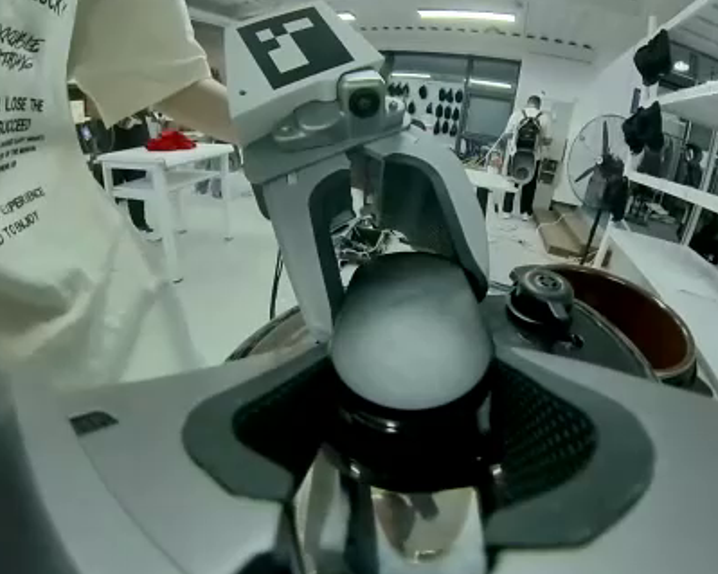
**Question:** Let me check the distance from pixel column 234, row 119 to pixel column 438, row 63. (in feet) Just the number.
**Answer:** 17.6

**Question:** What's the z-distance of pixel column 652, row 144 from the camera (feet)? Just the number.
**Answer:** 2.4

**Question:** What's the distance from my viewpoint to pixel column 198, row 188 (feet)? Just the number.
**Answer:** 11.1

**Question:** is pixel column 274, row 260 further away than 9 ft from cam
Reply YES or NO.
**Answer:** NO

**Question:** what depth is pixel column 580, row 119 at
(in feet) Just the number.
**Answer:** 9.0

